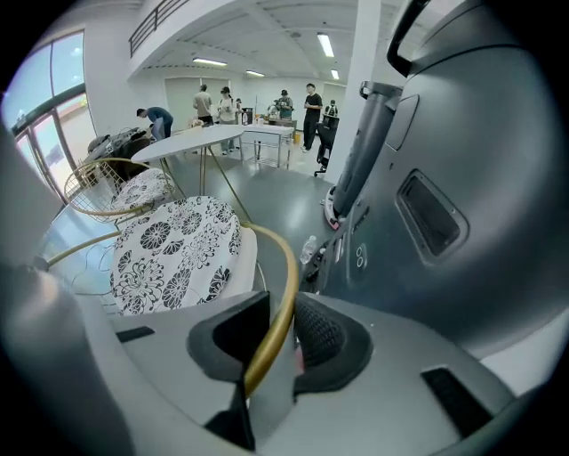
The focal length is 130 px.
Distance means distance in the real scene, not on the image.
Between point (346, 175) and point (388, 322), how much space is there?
0.372 m

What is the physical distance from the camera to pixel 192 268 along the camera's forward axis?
0.269m

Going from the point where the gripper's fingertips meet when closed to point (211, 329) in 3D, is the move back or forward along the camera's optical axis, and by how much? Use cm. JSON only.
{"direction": "back", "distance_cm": 5.6}

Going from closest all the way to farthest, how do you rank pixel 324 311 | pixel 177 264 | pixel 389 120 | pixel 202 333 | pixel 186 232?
pixel 202 333
pixel 324 311
pixel 389 120
pixel 177 264
pixel 186 232

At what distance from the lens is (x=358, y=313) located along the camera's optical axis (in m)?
0.065

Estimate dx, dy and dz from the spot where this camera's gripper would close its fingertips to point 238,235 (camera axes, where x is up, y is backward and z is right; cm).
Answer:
(3.1, -21.6, -10.3)

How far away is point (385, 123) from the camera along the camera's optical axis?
0.661ft

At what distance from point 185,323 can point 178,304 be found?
252 mm

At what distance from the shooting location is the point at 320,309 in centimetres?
7.9

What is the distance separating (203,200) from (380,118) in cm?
54.2

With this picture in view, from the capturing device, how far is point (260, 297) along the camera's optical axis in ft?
0.302

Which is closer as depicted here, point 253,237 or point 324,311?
point 324,311

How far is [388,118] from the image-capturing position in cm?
19.0

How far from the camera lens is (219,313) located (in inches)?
2.53

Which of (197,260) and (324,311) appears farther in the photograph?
(197,260)

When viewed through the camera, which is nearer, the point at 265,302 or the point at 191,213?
the point at 265,302

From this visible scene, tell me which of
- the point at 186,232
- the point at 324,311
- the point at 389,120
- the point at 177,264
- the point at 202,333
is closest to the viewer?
the point at 202,333

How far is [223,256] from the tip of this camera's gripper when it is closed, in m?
0.219

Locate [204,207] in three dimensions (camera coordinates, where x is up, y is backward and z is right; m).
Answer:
(0.063, -0.399, -0.258)

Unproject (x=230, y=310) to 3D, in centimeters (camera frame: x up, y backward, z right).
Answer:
(-4.9, -6.9, -3.1)

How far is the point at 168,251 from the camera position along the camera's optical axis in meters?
0.302

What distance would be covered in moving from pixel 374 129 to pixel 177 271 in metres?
0.562

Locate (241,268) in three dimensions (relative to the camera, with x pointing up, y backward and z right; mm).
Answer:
(-90, -274, -90)

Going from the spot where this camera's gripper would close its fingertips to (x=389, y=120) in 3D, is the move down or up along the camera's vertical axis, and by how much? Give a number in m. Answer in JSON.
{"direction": "up", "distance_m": 0.272}

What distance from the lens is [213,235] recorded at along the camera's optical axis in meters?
0.327

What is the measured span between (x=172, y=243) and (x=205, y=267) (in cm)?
16.1

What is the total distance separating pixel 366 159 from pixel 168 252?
0.565 meters
